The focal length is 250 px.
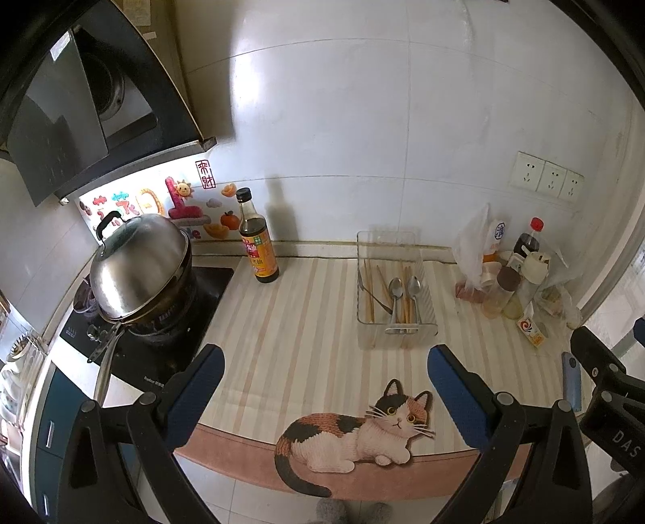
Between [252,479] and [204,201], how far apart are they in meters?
0.649

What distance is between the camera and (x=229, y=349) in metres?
0.490

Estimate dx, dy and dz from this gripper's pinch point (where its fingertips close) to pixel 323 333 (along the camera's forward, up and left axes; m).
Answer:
(0.377, -0.091, 0.001)

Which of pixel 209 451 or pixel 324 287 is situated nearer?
pixel 209 451

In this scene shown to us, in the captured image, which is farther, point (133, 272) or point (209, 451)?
point (133, 272)

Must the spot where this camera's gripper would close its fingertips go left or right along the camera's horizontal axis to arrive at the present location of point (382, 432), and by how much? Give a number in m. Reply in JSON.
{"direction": "right", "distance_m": 0.101}

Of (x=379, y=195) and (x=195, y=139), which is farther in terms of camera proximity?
(x=379, y=195)

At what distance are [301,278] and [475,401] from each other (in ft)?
1.855

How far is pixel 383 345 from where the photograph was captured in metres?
0.470

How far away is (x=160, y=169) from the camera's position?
515 mm

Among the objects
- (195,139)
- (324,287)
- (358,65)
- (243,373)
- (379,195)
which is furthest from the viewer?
(324,287)

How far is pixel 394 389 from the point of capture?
411 millimetres

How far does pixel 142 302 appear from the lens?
393mm

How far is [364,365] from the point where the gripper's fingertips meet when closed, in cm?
36.1

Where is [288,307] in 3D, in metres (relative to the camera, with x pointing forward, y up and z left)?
(0.561, -0.077, 0.083)

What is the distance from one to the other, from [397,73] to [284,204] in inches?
15.49

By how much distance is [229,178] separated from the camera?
1.747ft

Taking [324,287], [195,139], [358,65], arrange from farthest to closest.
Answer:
[324,287], [195,139], [358,65]

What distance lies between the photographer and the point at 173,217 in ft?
2.082

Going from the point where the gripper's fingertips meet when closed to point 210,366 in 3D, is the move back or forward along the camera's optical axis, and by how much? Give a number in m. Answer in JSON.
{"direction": "back", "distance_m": 0.036}

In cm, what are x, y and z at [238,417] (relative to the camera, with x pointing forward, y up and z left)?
(38.6, -27.0, 16.2)

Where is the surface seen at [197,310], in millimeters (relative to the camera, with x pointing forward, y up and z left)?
(562, -93, 323)

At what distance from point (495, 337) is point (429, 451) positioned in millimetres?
298

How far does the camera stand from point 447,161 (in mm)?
438

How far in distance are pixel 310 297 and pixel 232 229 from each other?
298 millimetres

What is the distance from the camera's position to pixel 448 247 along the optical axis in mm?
602

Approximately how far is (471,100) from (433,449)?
64.9 cm
